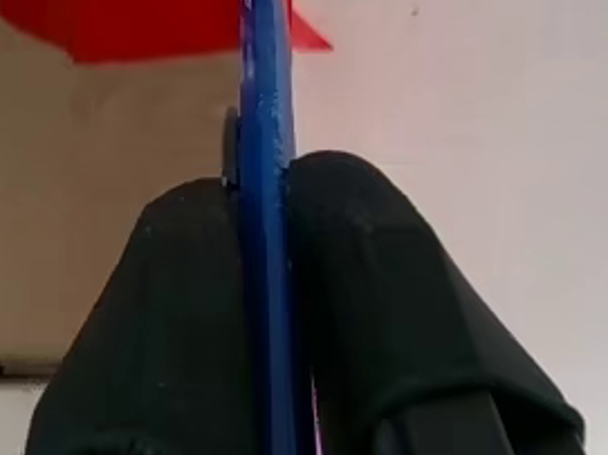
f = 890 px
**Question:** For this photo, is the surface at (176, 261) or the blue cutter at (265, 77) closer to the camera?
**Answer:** surface at (176, 261)

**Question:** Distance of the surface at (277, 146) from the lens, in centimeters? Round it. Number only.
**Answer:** 9

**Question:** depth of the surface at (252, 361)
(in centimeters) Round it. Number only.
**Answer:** 7

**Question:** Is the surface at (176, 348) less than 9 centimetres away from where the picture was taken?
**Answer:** Yes

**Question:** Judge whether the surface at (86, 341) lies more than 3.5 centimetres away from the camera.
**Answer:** Yes

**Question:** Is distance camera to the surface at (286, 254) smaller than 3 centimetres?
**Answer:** No

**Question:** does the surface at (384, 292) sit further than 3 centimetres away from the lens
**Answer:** Yes

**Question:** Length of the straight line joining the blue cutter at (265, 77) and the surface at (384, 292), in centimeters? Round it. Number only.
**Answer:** 4

